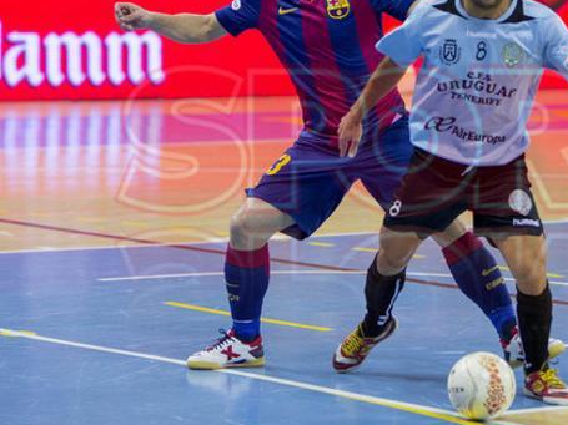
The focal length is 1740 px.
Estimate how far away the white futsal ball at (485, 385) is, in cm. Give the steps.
Edges: (446, 385), (516, 385)
True span ≈ 28.5 cm
Span in pixels = 516 − 446 = 70 px
Distance = focal length × true span ÷ span in pixels = 1740 × 28.5 ÷ 70 = 708.4 cm
